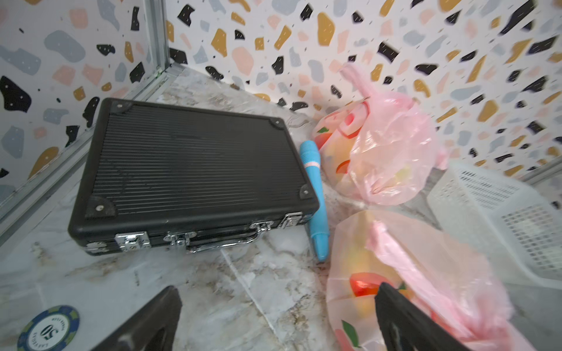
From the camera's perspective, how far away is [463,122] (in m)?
0.562

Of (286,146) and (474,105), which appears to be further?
(474,105)

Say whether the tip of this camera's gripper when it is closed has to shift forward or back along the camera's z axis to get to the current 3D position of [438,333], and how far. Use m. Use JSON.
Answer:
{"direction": "back", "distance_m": 0.033}

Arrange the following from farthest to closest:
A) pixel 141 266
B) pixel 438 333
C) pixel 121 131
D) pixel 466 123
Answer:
pixel 466 123, pixel 121 131, pixel 141 266, pixel 438 333

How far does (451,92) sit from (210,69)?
0.625 meters

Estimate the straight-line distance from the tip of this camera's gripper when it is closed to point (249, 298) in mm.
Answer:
186

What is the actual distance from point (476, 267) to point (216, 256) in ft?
0.999

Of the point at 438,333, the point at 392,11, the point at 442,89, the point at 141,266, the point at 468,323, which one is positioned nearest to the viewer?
the point at 438,333

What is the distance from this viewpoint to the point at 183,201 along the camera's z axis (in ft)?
0.759

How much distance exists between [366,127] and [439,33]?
303mm

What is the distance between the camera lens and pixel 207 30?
0.446 meters

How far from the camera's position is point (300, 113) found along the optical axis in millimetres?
562

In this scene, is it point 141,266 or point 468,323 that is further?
point 141,266

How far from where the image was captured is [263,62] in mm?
489

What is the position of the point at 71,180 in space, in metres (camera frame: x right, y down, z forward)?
(-0.281, -0.003, 0.268)

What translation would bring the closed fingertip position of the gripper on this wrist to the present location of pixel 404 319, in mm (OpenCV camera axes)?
(46, -4, -24)

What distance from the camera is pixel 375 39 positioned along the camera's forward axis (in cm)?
44.1

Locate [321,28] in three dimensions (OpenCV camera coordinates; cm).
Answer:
(9.6, -31.7, 43.2)

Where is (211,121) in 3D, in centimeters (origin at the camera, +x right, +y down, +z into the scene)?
(-10.8, -9.4, 32.3)

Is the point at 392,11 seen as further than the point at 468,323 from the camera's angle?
Yes

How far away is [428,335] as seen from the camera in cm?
6.2

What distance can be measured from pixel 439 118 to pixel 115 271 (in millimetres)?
777

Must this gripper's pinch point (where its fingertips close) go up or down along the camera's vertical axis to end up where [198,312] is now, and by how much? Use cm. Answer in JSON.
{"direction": "down", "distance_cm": 9.0}

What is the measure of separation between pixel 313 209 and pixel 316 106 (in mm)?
364

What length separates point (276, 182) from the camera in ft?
0.968

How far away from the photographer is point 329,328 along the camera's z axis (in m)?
0.265

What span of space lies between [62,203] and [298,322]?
1.083 feet
